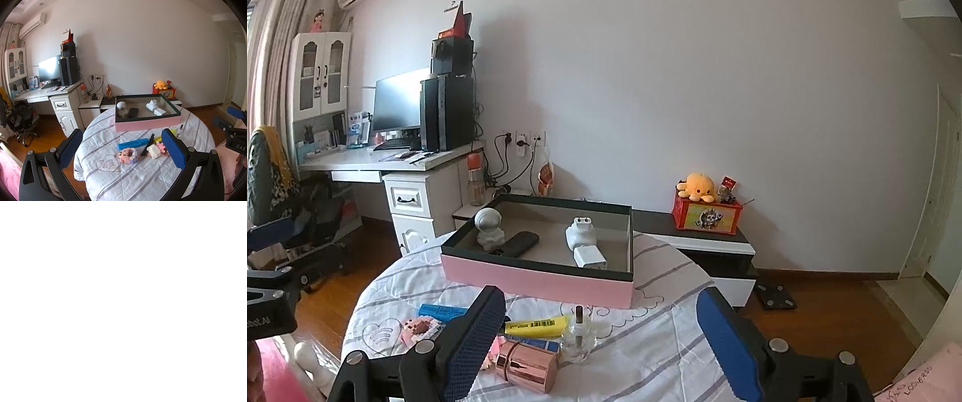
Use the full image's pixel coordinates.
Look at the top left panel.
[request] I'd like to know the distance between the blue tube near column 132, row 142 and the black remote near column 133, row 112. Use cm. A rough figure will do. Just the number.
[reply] 19
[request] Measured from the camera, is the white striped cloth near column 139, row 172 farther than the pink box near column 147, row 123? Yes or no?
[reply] no
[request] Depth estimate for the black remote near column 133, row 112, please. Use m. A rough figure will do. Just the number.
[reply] 0.46
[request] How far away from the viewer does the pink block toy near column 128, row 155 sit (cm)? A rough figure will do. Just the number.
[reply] 24
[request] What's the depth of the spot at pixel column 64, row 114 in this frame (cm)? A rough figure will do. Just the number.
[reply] 103
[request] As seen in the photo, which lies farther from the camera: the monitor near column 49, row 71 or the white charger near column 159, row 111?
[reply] monitor
